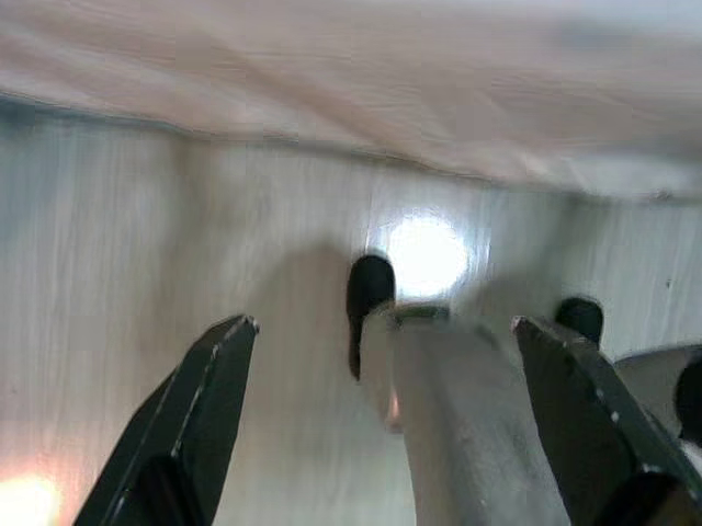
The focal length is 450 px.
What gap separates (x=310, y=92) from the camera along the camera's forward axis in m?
0.304

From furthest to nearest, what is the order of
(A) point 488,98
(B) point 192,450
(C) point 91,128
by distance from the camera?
(C) point 91,128
(A) point 488,98
(B) point 192,450

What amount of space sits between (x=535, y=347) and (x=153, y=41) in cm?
27.3

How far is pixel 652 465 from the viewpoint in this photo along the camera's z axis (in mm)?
67

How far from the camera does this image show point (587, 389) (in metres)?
0.079

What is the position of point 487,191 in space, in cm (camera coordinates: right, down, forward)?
(18.7, -9.7, 62.7)

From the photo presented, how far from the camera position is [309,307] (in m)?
0.630

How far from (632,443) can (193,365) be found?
7.6cm

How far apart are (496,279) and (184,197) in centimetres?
44.8

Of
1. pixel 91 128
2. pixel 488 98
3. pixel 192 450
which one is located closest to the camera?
pixel 192 450

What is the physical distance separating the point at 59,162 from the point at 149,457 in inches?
27.01

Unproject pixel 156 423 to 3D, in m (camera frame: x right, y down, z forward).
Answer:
(-0.032, 0.026, 0.071)

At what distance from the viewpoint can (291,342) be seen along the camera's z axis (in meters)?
0.628

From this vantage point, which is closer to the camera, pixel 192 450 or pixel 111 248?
pixel 192 450

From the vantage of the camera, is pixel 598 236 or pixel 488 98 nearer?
pixel 488 98

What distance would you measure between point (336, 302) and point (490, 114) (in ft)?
1.236

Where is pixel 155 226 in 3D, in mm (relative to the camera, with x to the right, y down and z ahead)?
(-276, -47, 616)

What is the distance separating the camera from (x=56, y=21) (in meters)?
0.260

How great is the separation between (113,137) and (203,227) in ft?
0.570

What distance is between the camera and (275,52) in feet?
0.847

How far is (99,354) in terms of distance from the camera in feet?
2.067

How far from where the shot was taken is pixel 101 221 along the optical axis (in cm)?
61.8
